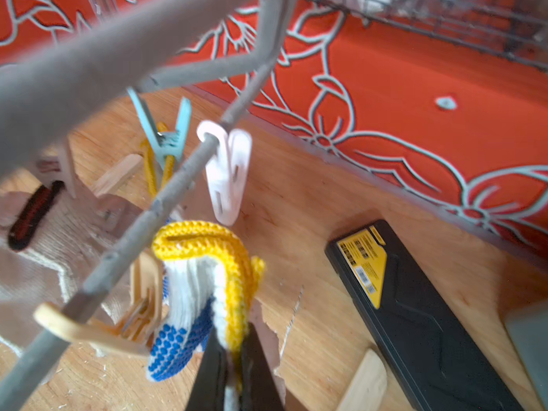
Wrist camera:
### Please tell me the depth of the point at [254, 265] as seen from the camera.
approx. 3.9 in

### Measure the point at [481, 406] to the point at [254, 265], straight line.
approx. 12.9 in

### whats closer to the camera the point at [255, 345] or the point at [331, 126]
the point at [255, 345]

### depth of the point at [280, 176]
approx. 16.9 in

